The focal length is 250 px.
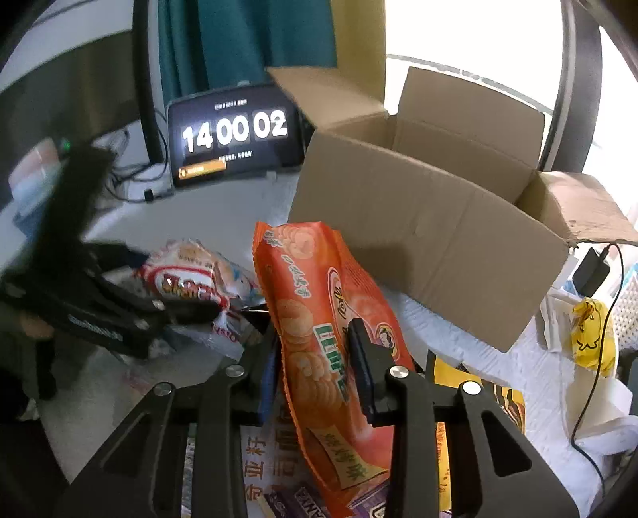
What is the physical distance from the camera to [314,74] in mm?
267

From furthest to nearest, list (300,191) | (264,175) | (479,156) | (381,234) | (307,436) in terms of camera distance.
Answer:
(264,175), (479,156), (300,191), (381,234), (307,436)

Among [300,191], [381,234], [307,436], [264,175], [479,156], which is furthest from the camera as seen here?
[264,175]

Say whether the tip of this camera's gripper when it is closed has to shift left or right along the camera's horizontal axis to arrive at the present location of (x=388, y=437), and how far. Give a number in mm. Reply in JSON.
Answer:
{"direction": "right", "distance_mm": 32}

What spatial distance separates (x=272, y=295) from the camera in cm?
9.6

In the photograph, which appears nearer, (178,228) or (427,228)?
(427,228)

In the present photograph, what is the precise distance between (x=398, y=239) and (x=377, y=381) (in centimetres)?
15.1

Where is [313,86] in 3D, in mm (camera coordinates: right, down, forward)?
(-2, -218, 252)

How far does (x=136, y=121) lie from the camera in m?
0.39

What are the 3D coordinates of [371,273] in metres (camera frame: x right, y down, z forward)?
(0.053, 0.012, 0.227)

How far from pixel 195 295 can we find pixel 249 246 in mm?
140

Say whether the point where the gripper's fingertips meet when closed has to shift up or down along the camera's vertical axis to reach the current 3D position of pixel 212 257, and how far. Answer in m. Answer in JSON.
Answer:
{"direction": "up", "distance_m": 0.039}

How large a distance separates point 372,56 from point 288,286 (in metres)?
0.41

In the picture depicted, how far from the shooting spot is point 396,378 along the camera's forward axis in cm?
7.0

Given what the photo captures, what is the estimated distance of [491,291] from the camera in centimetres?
16.6

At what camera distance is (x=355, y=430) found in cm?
8.4

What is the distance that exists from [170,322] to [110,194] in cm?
42.0

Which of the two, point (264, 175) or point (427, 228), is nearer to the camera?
point (427, 228)

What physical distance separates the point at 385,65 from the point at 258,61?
0.751ft

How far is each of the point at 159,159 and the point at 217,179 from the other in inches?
10.21

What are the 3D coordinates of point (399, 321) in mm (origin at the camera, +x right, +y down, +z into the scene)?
(81, 58, 223)

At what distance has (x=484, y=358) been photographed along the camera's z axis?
0.613ft

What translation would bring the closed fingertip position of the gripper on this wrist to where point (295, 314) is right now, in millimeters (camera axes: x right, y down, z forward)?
(-8, -16, -36)

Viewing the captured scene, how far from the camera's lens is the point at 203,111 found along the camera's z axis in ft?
1.15

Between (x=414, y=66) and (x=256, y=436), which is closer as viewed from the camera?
(x=256, y=436)

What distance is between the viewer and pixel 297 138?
0.40 meters

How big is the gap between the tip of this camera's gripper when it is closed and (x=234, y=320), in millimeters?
75
